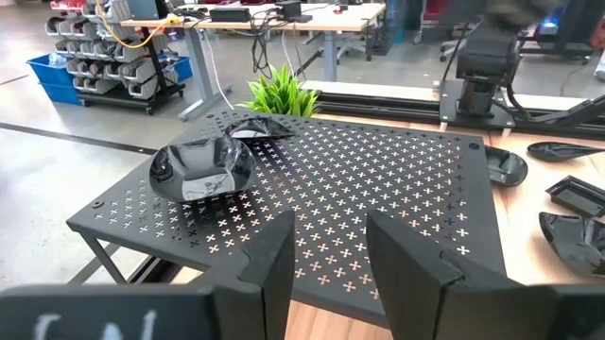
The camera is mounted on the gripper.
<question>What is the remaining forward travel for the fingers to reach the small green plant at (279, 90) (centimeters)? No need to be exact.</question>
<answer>About 35cm.</answer>
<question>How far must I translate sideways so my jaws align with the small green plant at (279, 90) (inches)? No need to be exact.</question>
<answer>Estimate: 2in to the left.</answer>
